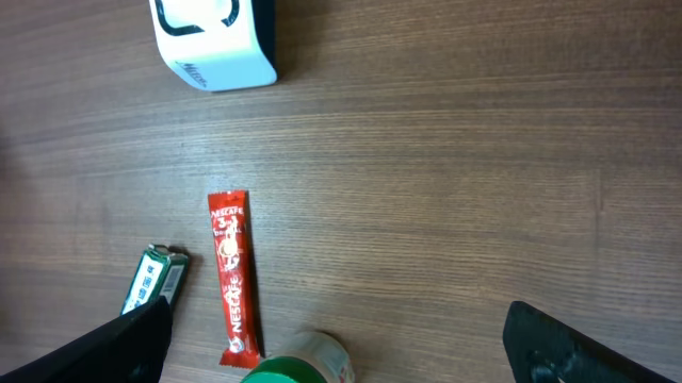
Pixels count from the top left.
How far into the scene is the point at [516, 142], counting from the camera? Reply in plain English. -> 26.0 cm from the camera.
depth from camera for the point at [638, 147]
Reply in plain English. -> Maybe 23.9 cm.
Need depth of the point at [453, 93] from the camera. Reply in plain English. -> About 27.5 cm.
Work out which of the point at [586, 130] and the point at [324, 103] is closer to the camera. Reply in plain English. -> That would be the point at [586, 130].
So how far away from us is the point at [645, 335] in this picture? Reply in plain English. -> 22.9 cm from the camera.
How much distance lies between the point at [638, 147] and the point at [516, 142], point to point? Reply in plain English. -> Somewhere around 7.8 cm.
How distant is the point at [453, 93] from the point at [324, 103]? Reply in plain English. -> Straight line: 10.8 cm.
